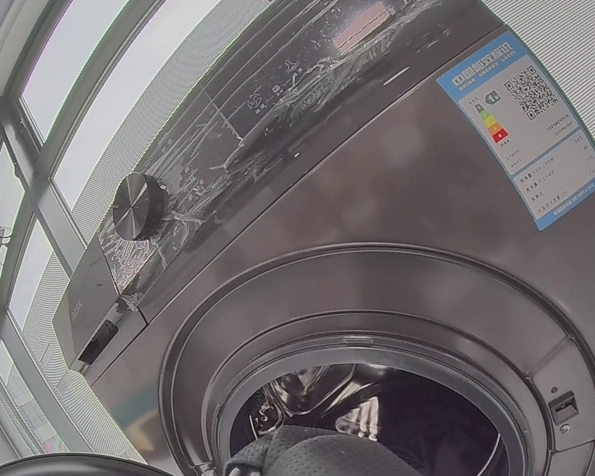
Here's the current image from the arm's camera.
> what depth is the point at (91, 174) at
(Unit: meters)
1.291 m
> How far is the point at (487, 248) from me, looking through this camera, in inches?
6.7 in
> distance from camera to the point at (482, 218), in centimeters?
16.9 cm
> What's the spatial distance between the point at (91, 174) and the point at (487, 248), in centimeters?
163.9 cm
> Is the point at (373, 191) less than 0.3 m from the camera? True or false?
true
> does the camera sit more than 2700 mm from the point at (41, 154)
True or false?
false
